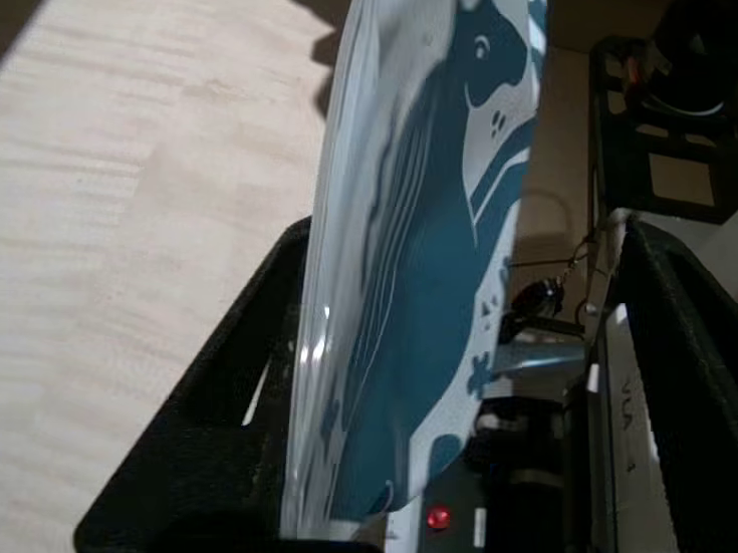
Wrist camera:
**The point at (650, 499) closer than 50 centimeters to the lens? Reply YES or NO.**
YES.

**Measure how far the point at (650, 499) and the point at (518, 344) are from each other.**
Approximately 507 millimeters.

